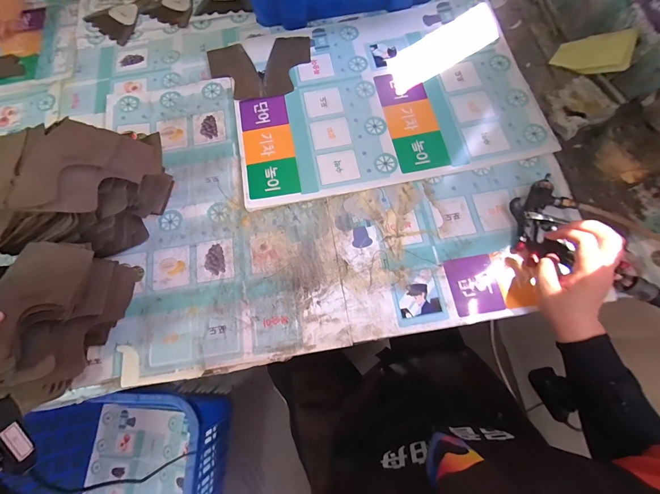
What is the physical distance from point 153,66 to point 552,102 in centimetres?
74.5

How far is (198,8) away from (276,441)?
1218mm

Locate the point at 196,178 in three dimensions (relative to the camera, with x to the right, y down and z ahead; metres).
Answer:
(-0.231, -0.118, 0.552)

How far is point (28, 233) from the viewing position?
41.0cm

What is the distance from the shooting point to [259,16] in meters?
0.65

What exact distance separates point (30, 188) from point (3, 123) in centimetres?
38.3

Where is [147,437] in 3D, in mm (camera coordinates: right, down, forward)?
(-598, 624, 1048)

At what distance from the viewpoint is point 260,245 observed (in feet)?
1.67

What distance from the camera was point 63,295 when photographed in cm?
36.1

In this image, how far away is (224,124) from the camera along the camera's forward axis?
1.918ft

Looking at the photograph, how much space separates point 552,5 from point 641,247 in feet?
1.55

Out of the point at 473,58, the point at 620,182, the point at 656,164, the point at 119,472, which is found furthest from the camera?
the point at 119,472

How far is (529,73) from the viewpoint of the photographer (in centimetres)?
55.0

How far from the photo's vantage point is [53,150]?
1.366ft

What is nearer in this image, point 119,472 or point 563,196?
point 563,196

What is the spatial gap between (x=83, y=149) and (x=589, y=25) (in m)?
0.83

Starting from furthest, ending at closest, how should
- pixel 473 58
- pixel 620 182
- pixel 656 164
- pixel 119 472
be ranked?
pixel 119 472 → pixel 473 58 → pixel 620 182 → pixel 656 164

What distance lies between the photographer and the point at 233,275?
0.49 meters

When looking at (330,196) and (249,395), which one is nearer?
(330,196)

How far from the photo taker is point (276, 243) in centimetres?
50.9

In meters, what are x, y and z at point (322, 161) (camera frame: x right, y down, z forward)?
(-0.012, -0.146, 0.546)

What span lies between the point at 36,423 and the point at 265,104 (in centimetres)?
108.1

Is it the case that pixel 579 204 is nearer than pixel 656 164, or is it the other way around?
pixel 656 164
